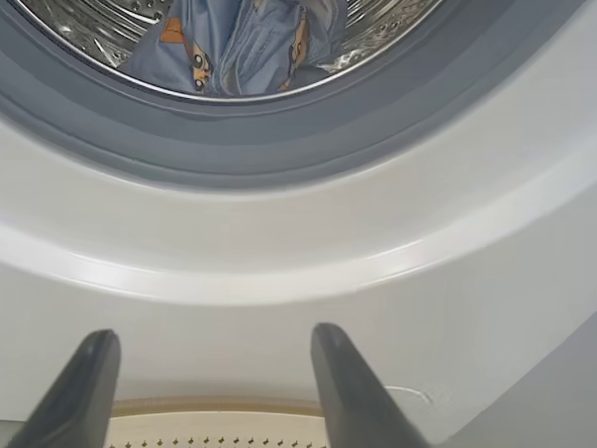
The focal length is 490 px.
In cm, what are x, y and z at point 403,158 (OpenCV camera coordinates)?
(5.7, -3.6, 28.0)

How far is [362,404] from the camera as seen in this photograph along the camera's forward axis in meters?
0.077

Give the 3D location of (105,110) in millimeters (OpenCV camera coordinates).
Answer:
(-114, -68, 279)

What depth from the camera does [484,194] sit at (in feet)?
0.979

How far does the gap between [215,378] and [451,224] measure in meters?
0.206

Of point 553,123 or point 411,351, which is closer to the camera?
point 553,123

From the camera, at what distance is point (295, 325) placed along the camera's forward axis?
335mm

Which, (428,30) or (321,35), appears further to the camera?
(321,35)

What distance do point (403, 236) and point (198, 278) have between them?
13.3cm

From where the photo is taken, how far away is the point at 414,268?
316 millimetres

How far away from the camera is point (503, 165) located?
0.945 ft

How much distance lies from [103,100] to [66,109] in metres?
0.033

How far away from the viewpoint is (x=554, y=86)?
26.0 cm

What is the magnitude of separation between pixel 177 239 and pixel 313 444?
0.209 metres

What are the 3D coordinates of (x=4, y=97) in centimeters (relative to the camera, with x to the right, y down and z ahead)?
(-14.5, -6.3, 22.5)

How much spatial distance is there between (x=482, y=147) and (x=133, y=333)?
9.71 inches

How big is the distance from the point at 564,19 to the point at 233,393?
1.062ft

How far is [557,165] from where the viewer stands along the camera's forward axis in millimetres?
285

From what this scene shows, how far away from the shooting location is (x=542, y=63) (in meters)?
0.252

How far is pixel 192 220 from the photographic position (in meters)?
0.289
